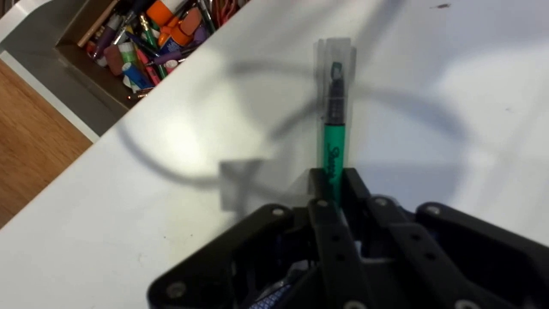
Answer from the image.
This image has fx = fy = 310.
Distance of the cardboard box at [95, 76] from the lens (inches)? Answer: Close to 16.9 inches.
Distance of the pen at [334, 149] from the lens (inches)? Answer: Close to 6.1 inches.
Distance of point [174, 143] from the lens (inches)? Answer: Close to 6.2 inches.
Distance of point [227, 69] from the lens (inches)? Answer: Close to 6.0 inches.
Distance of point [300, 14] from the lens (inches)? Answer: Close to 6.0 inches.
